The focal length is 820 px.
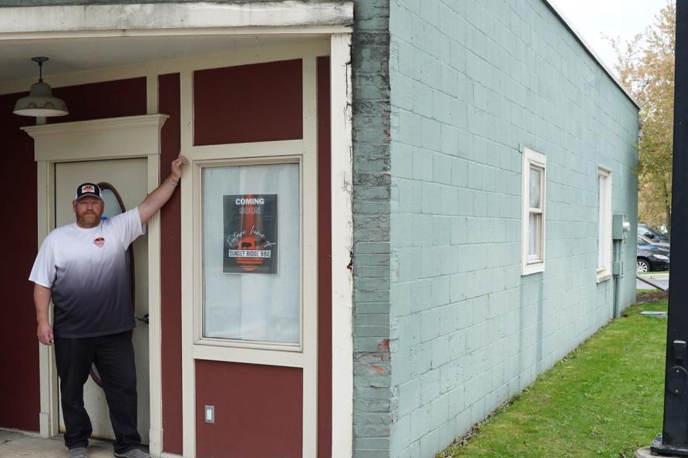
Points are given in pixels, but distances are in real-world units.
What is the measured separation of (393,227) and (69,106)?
3.06m

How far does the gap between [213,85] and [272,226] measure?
1110 millimetres

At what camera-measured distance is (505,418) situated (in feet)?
24.5

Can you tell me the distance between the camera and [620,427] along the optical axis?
7122 mm

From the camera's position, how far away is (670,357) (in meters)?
5.97

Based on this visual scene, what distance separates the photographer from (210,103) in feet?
19.5

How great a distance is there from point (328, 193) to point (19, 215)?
3010mm

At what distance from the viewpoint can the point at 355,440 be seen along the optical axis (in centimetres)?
523

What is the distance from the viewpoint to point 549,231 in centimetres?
976

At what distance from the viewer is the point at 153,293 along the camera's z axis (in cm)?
612

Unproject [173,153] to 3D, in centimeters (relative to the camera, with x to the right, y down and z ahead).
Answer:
(-128, -57, 612)

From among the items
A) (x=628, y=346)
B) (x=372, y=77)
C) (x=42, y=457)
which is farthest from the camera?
(x=628, y=346)

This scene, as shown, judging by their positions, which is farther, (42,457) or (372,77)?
(42,457)

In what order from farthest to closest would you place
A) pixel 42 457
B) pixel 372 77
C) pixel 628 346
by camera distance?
pixel 628 346 > pixel 42 457 > pixel 372 77

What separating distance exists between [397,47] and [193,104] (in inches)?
63.1

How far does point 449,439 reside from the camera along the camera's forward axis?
6.47 metres

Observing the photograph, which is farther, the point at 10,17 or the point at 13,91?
the point at 13,91

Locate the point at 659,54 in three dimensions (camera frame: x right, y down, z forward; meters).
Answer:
(10.30, -5.71, 27.91)

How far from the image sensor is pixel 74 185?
6.70 meters

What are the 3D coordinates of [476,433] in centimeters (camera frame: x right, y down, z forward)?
(111, 172, 693)

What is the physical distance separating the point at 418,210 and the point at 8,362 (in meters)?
3.88

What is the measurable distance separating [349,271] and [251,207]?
1.07 meters

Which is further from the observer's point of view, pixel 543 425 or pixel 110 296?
pixel 543 425
